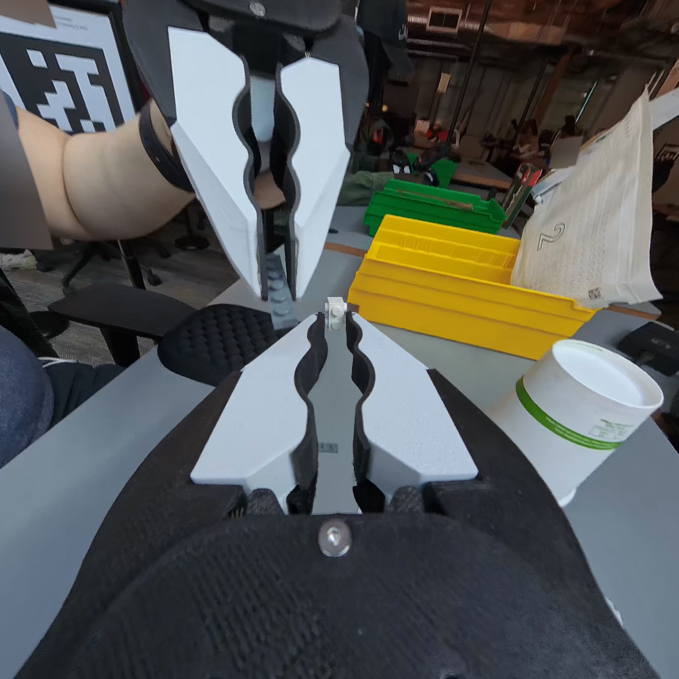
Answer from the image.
What's the camera's distance to point (306, 379)? Spell it out.
Answer:
One hundred one millimetres.
How far away from the viewer does point (549, 53) sit? Spell it out.
Answer:
Four thousand nine hundred nineteen millimetres.
What's the depth to point (500, 0)? Spell it out.
Answer:
Four thousand seven hundred ninety-four millimetres.
